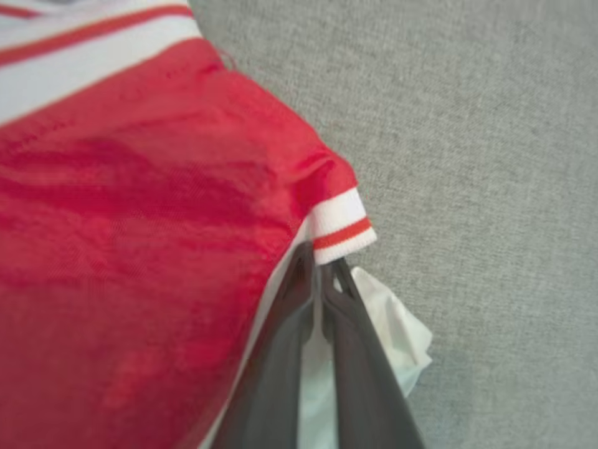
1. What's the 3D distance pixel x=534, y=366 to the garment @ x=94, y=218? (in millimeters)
163mm
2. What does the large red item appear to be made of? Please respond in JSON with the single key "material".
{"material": "fabric"}
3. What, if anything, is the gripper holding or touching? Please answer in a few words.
The striped edge of a red garment
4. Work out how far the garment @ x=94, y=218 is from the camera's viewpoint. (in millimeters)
81mm
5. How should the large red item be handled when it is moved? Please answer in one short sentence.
Grip it securely by an edge and lift it slowly to avoid pulling or bunching the cloth.
